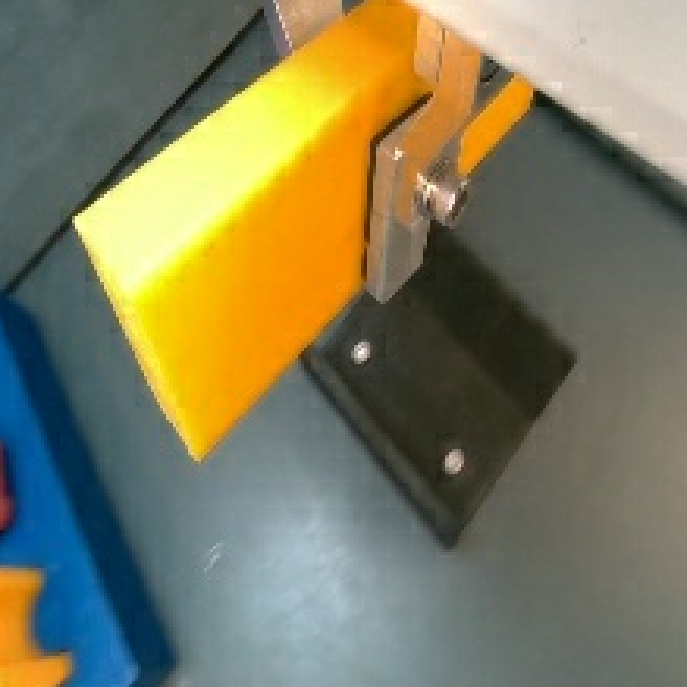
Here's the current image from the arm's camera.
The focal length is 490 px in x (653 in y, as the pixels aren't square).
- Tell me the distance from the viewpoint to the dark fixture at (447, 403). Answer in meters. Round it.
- It's roughly 0.30 m from the lens.
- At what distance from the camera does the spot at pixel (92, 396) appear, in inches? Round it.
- I'd say 13 in.
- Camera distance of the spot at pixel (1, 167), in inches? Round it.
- That's 14 in.
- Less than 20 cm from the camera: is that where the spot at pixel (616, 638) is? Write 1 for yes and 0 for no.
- 0
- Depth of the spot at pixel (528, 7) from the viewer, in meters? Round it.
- Roughly 0.07 m.
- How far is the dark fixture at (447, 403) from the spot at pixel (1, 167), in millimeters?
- I'd say 341 mm.
